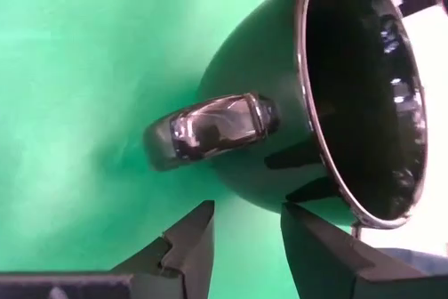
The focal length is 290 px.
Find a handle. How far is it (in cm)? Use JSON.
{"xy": [220, 125], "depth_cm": 9.2}
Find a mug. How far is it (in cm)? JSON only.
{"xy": [305, 125], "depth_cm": 8.9}
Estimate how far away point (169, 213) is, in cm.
16.1
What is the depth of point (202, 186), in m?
0.179
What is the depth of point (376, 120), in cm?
16.2
